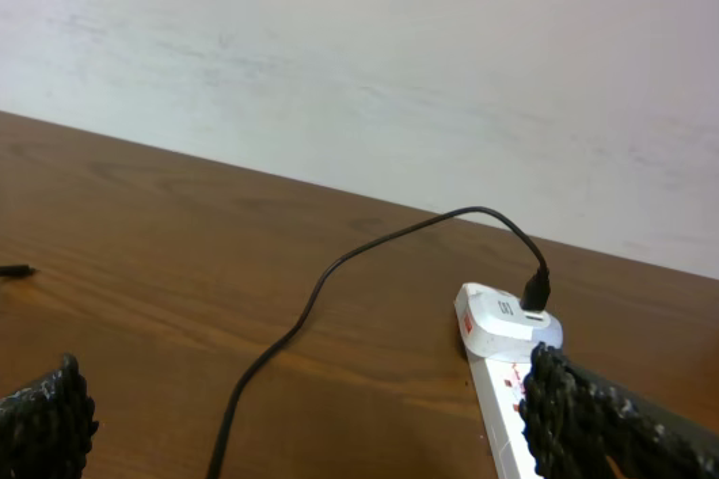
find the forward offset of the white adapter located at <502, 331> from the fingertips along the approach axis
192 millimeters.
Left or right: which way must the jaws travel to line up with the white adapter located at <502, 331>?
Right.
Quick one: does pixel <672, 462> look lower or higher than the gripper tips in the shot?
Lower.
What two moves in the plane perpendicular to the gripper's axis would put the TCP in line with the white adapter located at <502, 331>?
147 millimeters right and 120 millimeters down.
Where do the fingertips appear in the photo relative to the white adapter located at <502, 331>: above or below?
Below.
